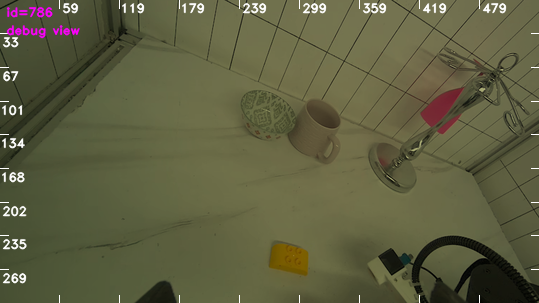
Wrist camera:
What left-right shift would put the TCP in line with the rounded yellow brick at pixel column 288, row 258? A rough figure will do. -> Close to 2 cm to the left.
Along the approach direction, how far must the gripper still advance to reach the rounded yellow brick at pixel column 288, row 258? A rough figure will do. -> 20 cm or so.
